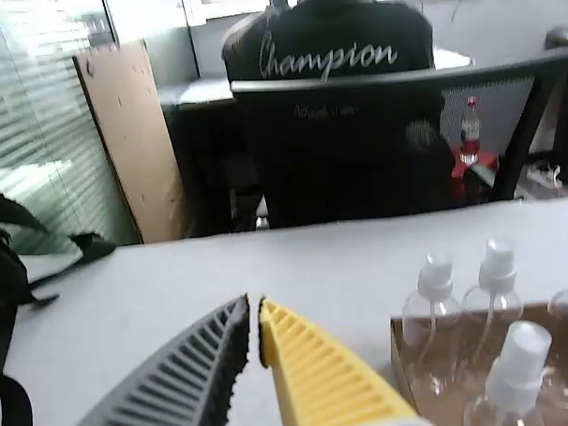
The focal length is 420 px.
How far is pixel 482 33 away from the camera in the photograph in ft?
7.094

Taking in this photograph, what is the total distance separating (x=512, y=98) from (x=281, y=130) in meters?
0.358

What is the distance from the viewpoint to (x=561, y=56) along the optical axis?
1.974 feet

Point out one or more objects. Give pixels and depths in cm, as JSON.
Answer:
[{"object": "box", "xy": [398, 344], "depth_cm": 37.3}]

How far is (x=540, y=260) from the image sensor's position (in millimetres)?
489

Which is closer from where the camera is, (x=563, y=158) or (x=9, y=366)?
(x=9, y=366)

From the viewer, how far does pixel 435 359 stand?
35.8 centimetres

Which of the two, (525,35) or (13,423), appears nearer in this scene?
(13,423)

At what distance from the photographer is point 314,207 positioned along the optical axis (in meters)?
0.794

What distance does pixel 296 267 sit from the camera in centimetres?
58.1

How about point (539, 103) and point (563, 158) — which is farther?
point (563, 158)

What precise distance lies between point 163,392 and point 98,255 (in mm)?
659

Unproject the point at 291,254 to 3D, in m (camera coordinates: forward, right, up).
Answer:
(0.612, 0.012, -0.060)

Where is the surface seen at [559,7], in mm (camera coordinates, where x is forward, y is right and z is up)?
(2092, 1350, 1007)

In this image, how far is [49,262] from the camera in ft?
2.177

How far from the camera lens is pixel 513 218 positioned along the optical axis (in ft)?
1.896

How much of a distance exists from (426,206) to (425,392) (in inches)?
18.43

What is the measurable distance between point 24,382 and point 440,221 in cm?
55.4
